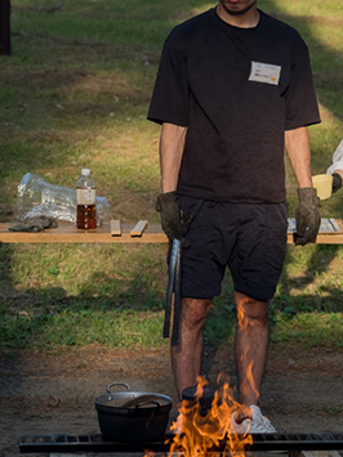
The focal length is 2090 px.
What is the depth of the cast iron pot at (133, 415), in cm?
808.2
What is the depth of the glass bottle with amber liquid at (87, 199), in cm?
1086.9
